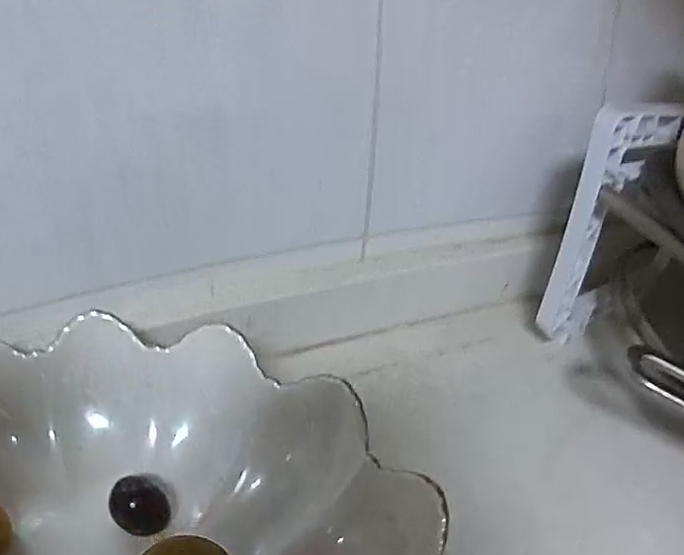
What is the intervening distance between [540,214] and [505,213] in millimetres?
36

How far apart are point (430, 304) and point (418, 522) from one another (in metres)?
0.210

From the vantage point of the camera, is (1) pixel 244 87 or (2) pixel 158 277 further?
(2) pixel 158 277

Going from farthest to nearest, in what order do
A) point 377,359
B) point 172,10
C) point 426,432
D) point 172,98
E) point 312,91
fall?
1. point 377,359
2. point 426,432
3. point 312,91
4. point 172,98
5. point 172,10

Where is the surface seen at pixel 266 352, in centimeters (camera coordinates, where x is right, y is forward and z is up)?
(-4.5, 35.6, -4.4)

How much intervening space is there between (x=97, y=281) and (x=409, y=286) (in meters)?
0.190

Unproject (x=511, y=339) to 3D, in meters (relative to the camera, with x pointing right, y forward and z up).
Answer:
(0.117, 0.407, -0.037)

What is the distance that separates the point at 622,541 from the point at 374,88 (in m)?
0.269

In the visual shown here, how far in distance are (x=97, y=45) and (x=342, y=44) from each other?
11.8 cm

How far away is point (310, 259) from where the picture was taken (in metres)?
0.356

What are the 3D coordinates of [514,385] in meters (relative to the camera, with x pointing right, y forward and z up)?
(0.110, 0.370, -0.062)

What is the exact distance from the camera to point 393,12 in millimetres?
294

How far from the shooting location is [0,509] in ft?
0.740

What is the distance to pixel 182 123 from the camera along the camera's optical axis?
277 millimetres

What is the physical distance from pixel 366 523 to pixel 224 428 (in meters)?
0.080

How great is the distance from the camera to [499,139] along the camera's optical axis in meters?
0.373

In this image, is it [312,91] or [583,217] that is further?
[583,217]

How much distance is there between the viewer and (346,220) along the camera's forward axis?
35.4 cm

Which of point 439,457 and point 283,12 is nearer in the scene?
point 283,12

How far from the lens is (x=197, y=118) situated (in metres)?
0.279

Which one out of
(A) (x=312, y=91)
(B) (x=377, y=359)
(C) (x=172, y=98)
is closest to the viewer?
(C) (x=172, y=98)

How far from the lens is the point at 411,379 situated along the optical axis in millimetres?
363

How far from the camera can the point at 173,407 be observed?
267mm
